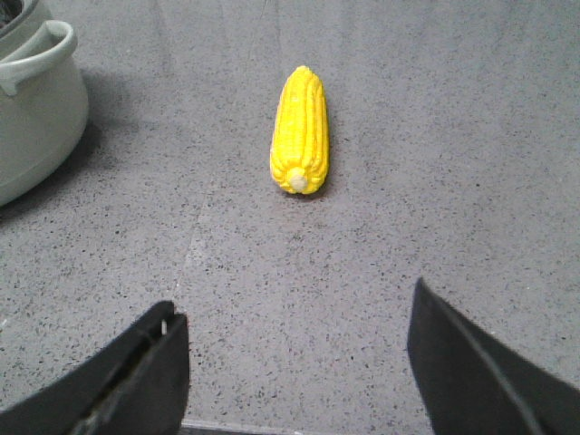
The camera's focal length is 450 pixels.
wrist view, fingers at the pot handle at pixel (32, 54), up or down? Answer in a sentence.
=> To point right at the pot handle at pixel (32, 54), the image-frame shift for the gripper is up.
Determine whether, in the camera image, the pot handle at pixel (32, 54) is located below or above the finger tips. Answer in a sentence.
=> In the camera image, the pot handle at pixel (32, 54) is above the finger tips.
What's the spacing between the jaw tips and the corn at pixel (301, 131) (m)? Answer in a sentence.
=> The corn at pixel (301, 131) is located 0.273 m from the end effector's fingertips.
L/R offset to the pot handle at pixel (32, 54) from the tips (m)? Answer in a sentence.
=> The side offset from the fingertips to the pot handle at pixel (32, 54) works out to 0.193 m to the left.
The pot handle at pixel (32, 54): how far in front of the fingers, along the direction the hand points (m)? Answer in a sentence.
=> The remaining forward travel before the fingers are even with the pot handle at pixel (32, 54) is 0.250 m.
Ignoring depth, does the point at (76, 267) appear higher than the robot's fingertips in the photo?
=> Yes.
